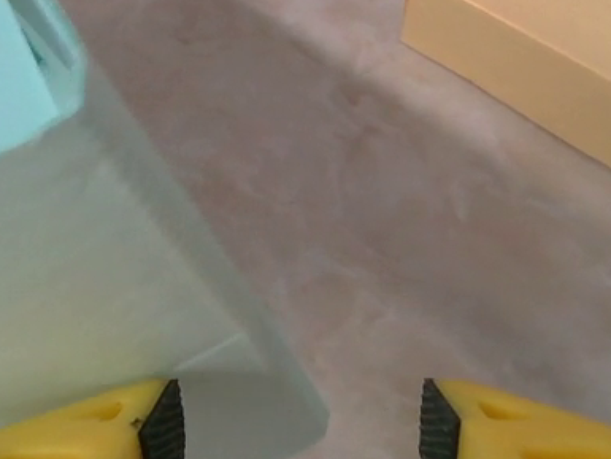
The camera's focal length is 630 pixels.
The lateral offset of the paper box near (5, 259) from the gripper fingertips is 33 millimeters left.
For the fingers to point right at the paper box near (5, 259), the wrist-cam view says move up.
